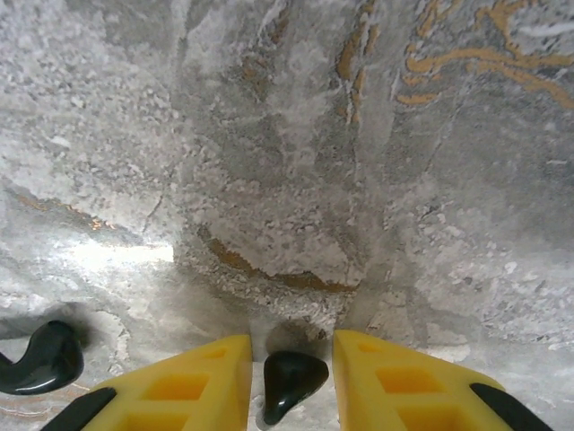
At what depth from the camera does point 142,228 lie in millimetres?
79

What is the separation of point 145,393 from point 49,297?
4.3cm

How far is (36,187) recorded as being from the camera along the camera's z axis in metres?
0.074

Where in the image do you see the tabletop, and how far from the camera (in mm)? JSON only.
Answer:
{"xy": [270, 135], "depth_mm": 70}

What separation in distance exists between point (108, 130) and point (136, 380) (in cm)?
4.9

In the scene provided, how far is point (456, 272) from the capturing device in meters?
0.084

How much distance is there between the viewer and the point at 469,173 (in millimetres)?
73

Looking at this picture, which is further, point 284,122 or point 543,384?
point 543,384

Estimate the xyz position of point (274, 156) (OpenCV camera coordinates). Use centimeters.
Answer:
(-0.3, -1.2, 7.2)

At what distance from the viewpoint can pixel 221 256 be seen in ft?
0.269

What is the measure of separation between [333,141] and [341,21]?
2.1 cm

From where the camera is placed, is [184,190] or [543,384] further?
[543,384]

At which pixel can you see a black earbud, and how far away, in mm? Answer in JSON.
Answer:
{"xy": [289, 382], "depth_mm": 87}

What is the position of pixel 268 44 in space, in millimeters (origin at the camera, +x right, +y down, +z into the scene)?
(-4, -31, 63)

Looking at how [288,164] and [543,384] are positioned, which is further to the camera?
[543,384]

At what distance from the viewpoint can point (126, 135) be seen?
7.0cm

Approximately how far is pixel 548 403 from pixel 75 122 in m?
0.146

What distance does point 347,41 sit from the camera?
0.063 metres

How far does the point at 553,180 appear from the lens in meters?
0.074
